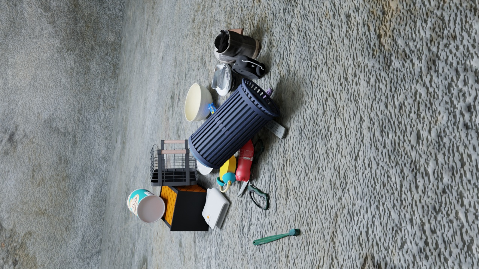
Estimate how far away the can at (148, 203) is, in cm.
125.4
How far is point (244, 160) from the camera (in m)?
0.988
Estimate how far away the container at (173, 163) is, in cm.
127.7
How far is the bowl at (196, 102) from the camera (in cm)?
133.6
